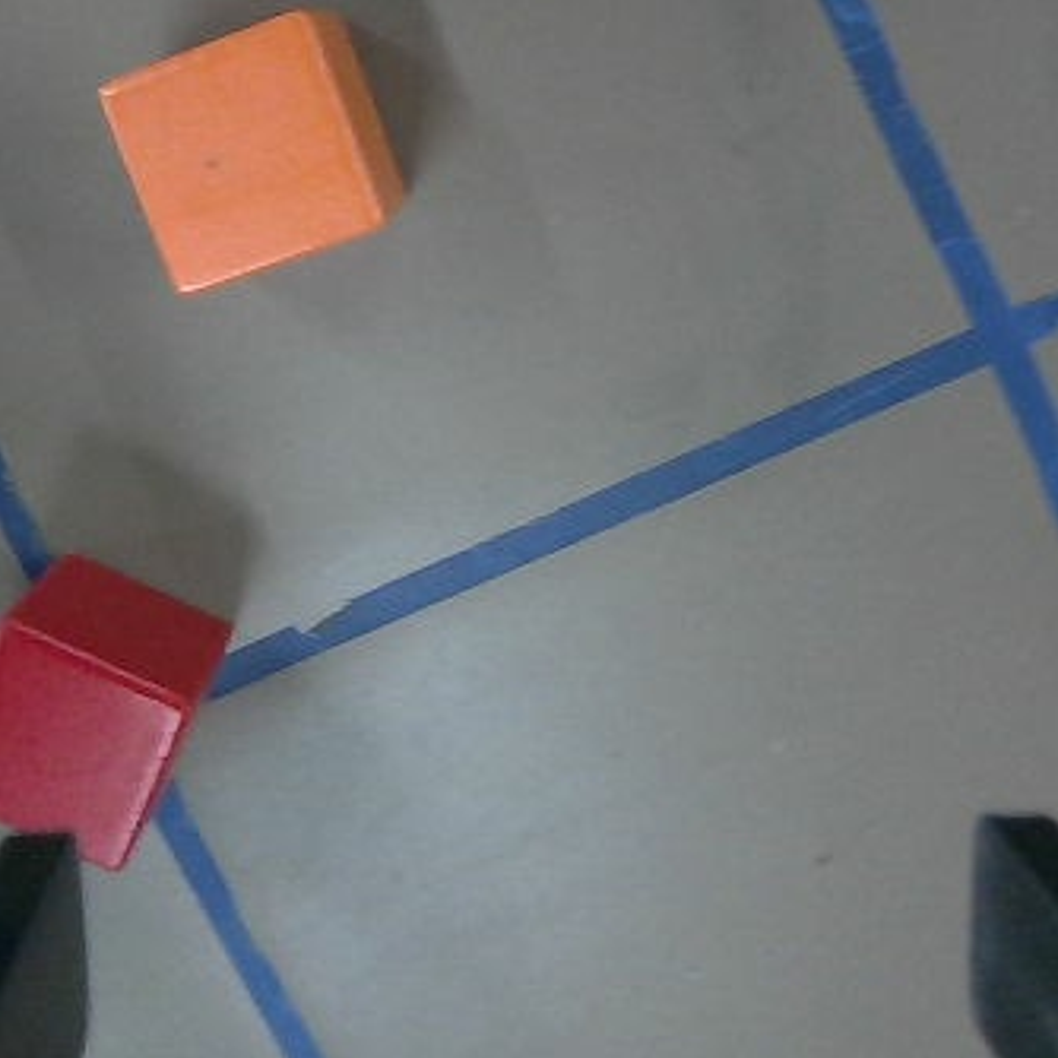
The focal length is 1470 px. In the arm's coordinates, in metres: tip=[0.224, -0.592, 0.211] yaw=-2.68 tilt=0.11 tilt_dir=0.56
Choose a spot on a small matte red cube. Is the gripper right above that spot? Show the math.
Small matte red cube: pixel (96, 676)
Spot straight below the gripper: (550, 452)
Gap right in the image ≈ -0.104 m
Gap up in the image ≈ -0.042 m
Image right, in the arm's axes = (cos(yaw), sin(yaw)) = (cos(-2.68), sin(-2.68)) = (-0.895, -0.445)
Image up, in the arm's axes = (-sin(yaw), cos(yaw)) = (0.445, -0.895)
Move = gap right × image right + gap up × image up = -0.104 × (-0.895, -0.445) + (-0.042) × (0.445, -0.895) = (0.074, 0.084) m
Goal = tip + move = (0.224, -0.592) + (0.074, 0.084) = (0.298, -0.508) m
Length of the move = √(0.074² + 0.084²) = 0.112 m
Lined up (within 0.02 m)? 0.112 ≥ 0.02, so no
